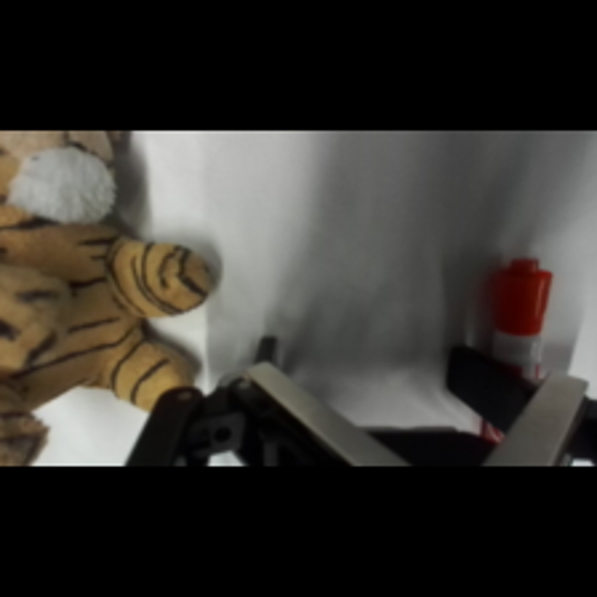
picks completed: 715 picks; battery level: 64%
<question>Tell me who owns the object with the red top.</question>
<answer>I can't tell from the photo who owns it.</answer>
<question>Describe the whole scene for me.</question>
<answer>A tiger plush toy with dark stripes lies on the left of a white surface, and a slender object with a red top is on the right. The black and metallic jaws of a gripper reach in from the bottom. The view is slightly blurry, with soft shadows across the surface.</answer>
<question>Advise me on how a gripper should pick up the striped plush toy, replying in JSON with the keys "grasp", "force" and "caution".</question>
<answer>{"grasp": "close the jaws around the body or a limb", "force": "gentle to moderate, since the plush compresses", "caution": "avoid snagging or pulling the fur"}</answer>
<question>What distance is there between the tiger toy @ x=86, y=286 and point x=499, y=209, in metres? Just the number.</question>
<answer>0.166</answer>
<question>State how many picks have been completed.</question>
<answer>715 picks have been completed.</answer>
